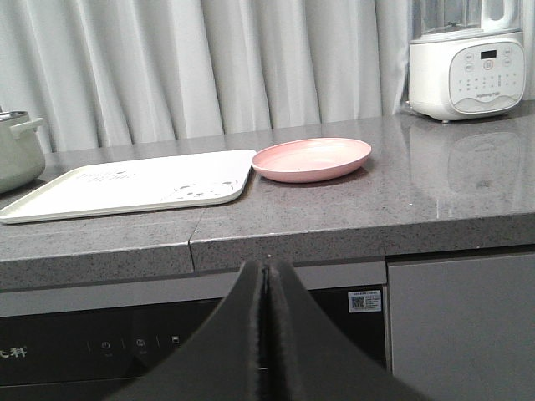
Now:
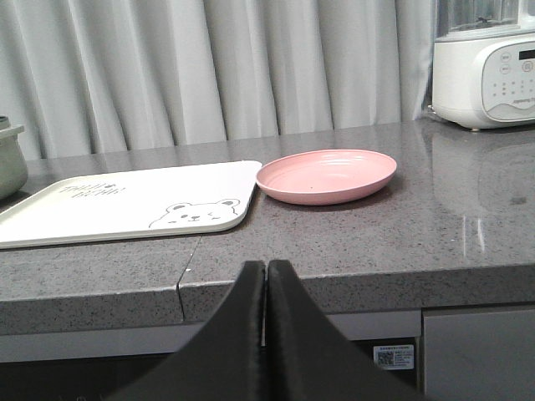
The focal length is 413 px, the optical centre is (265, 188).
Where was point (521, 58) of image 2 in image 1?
[482, 57]
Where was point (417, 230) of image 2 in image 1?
[384, 198]
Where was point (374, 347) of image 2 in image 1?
[349, 293]
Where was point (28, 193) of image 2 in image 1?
[44, 181]
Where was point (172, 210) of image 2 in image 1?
[179, 189]
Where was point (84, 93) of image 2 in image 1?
[92, 92]
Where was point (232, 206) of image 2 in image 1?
[231, 185]
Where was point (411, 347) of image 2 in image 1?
[379, 292]
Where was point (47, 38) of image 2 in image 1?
[58, 41]
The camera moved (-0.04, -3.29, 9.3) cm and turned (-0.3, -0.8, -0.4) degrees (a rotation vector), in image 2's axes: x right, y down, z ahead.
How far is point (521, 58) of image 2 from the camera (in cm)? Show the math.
In image 1: (482, 57)
Lens distortion: small
With the camera's turn undone = (482, 57) rotated by (0.3, 0.8, 0.4) degrees = (491, 55)
Parallax in x = 491 - 521 = -30 px
Pixels from centre = 491 - 265 = 226 px
Depth = (focal length * move right - pixels from centre * move ahead) / parallax = (413 * (-0.04) - 226 * 9.3) / (-30) = (-16.52 - 2101.8) / (-30) = -2118.32 / (-30) = 70.6 cm
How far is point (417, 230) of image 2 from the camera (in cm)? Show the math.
In image 1: (384, 198)
Lens distortion: small
With the camera's turn undone = (384, 198) rotated by (0.3, 0.8, 0.4) degrees = (390, 197)
Parallax in y = 197 - 230 = -33 px
Pixels from centre = 197 - 188 = 9 px
Depth = (focal length * move down - pixels from centre * move ahead) / parallax = (413 * (-3.29) - 9 * 9.3) / (-33) = (-1358.77 - 83.7) / (-33) = -1442.47 / (-33) = 43.7 cm
